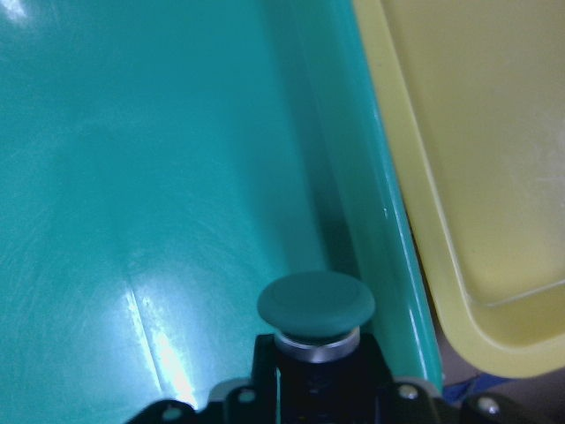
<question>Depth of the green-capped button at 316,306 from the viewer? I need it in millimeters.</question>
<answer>Approximately 136 mm.</answer>
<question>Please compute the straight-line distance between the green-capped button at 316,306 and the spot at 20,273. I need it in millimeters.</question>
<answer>149 mm</answer>
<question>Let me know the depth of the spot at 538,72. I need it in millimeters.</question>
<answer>I'd say 200 mm.</answer>
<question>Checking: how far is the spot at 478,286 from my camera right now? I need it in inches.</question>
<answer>8.0 in or so.</answer>
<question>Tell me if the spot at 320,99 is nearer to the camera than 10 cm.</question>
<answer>Nope</answer>
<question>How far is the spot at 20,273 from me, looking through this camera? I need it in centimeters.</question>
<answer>About 19.6 cm from the camera.</answer>
